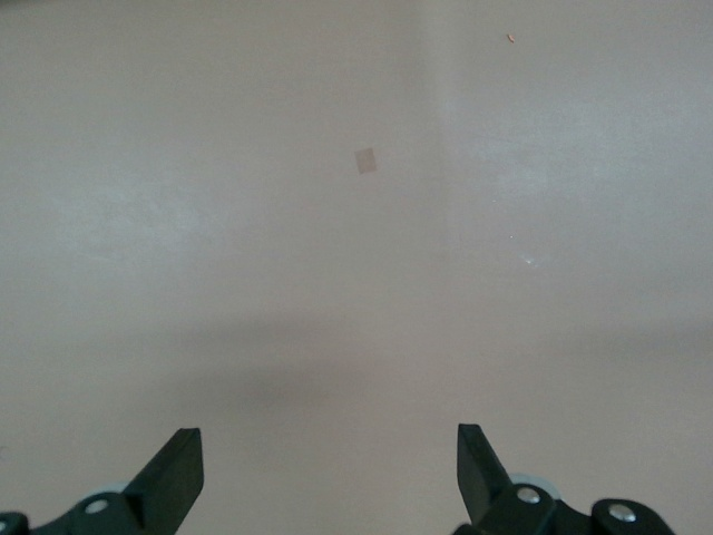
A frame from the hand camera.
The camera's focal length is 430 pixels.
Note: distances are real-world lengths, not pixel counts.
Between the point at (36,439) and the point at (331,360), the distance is 46.3cm.
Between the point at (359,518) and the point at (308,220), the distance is 42.3cm.
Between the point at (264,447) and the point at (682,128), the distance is 68.0cm.
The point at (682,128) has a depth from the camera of 52.1cm.
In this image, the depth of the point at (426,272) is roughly 56.4cm.
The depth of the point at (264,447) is 60.6cm.
